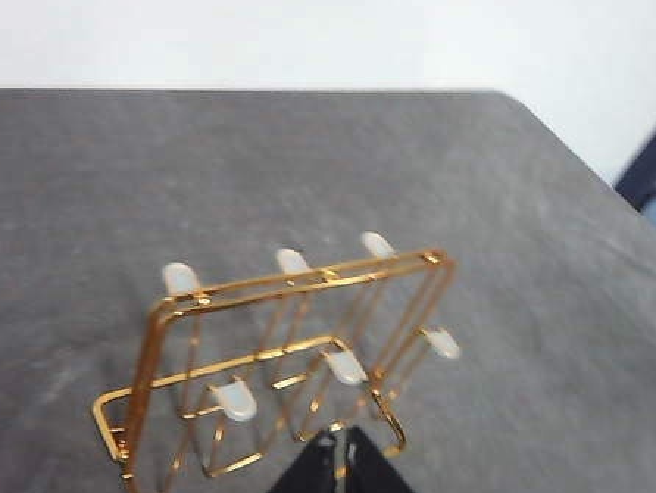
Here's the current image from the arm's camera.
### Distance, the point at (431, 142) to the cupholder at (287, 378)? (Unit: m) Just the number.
0.523

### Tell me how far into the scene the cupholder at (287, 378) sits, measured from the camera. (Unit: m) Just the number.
0.589

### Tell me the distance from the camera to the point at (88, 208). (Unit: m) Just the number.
0.660

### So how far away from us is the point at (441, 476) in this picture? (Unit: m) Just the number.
0.567

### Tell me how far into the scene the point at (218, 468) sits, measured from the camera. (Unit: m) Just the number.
0.504

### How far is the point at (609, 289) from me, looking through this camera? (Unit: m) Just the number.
0.870

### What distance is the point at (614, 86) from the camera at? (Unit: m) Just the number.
1.394

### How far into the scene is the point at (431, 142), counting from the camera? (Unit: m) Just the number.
0.994

